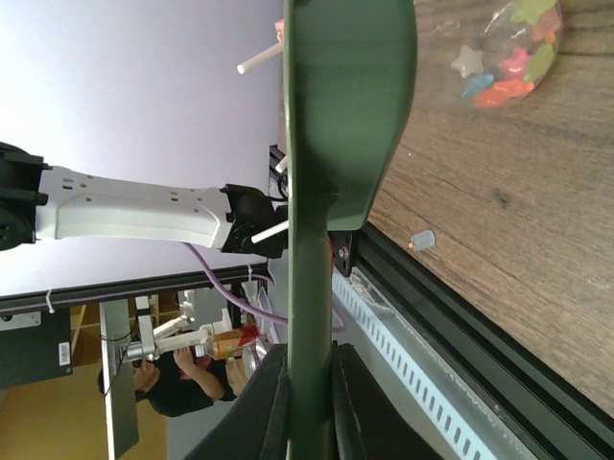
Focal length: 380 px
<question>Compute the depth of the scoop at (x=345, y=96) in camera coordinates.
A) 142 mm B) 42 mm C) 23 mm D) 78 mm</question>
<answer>D) 78 mm</answer>
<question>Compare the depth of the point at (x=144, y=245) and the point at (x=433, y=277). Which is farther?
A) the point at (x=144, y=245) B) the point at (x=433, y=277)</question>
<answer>A) the point at (x=144, y=245)</answer>
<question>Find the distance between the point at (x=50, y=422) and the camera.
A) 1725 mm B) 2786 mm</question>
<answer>B) 2786 mm</answer>
